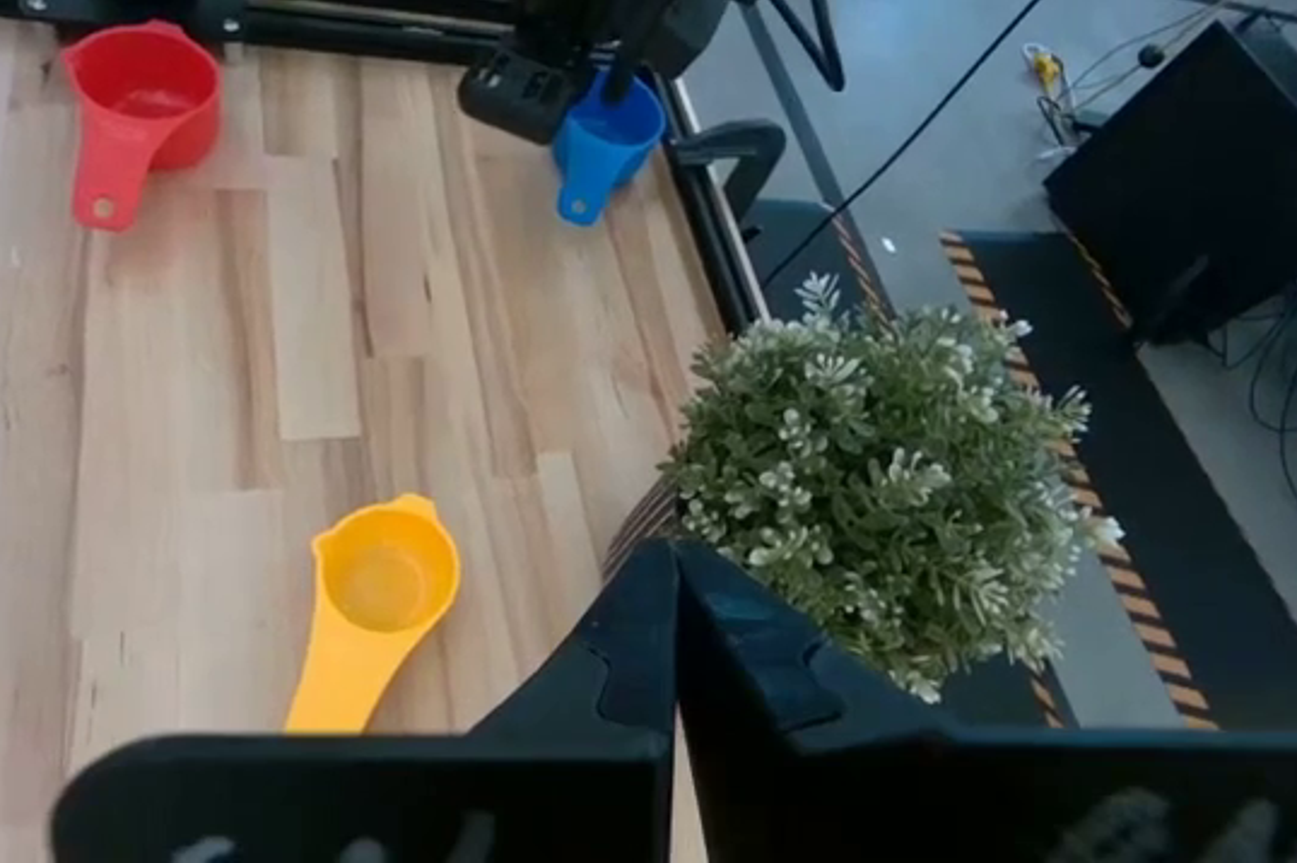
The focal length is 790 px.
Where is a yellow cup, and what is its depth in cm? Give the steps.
Position in the image: (386, 560)
Opposite edges: (314, 607), (433, 625)
Span in the image = √((433 - 314)² + (625 - 607)²) = 120 px
Actual span ≈ 5.4 cm
Distance = focal length × actual span / span in the image = 790 × 5.4 / 120 = 35.5 cm
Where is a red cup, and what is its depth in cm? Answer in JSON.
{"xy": [141, 71], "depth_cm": 47.0}
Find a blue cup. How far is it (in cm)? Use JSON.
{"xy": [613, 131], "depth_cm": 57.7}
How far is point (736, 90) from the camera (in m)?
2.175
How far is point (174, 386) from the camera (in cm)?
41.3
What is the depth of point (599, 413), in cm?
49.0
